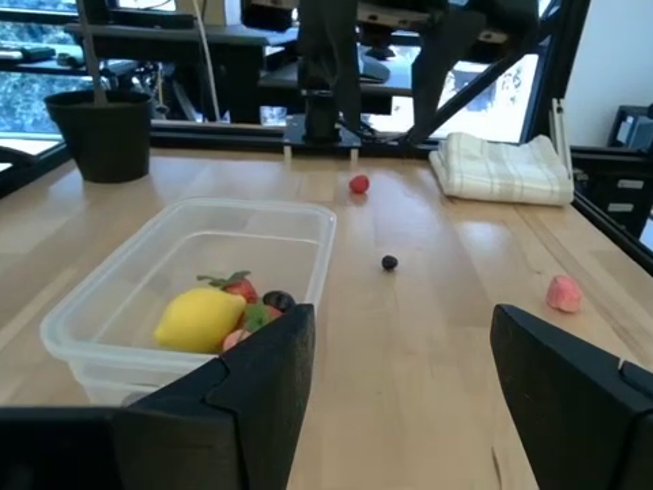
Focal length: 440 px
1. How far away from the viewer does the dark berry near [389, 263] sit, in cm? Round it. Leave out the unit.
41
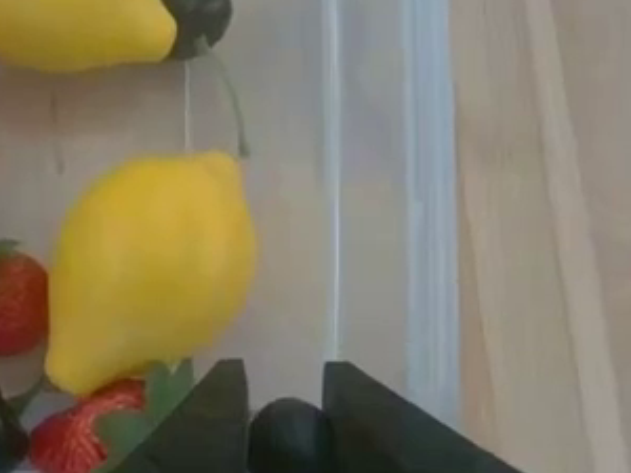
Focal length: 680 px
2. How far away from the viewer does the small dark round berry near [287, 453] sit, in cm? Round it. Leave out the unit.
10
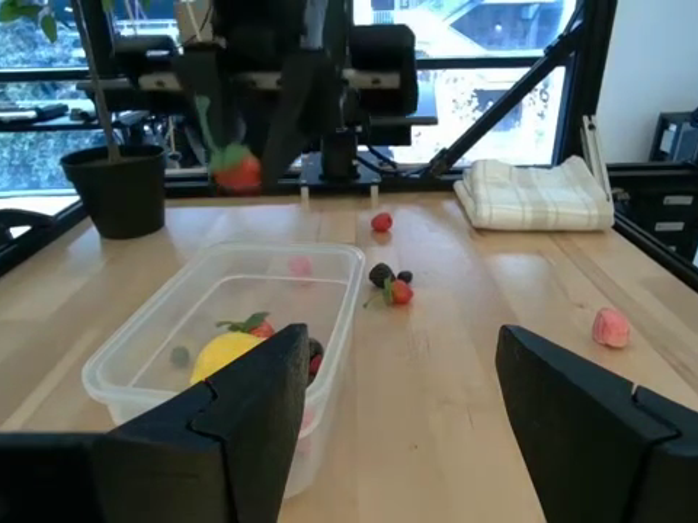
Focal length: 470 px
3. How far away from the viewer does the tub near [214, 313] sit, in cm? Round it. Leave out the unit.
36
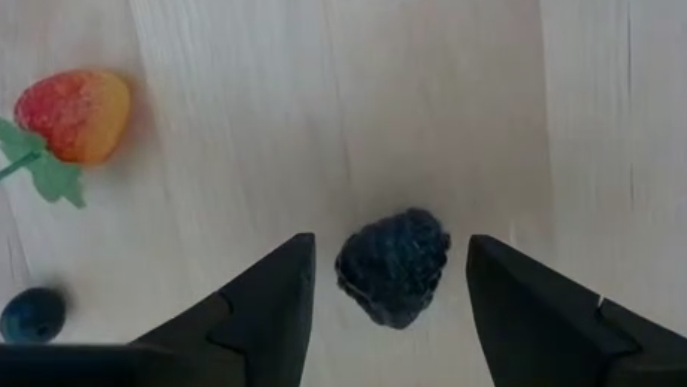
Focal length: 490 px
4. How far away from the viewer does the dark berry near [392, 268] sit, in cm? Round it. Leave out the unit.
11
